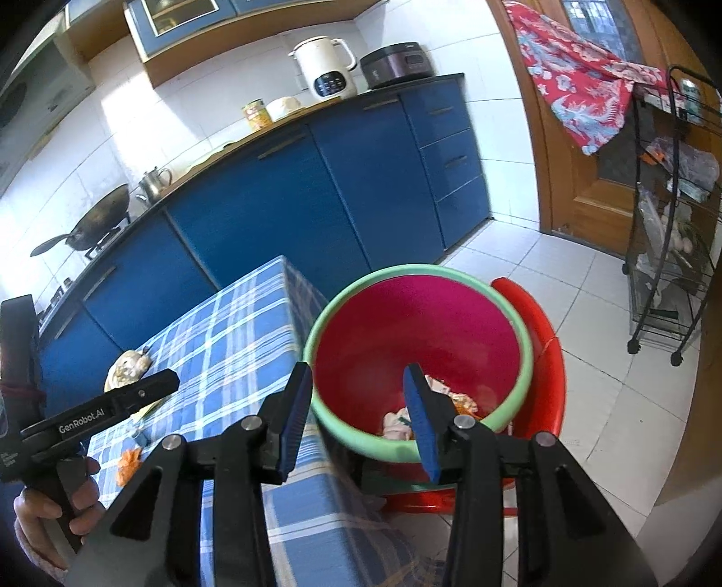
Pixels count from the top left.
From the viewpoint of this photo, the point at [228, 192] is 65.0 cm away.
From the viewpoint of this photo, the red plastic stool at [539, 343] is 26.3 cm away.
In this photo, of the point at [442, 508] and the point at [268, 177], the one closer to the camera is the point at [442, 508].
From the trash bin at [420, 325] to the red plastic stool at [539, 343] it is 18.2 cm.
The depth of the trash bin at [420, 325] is 40.4 cm.
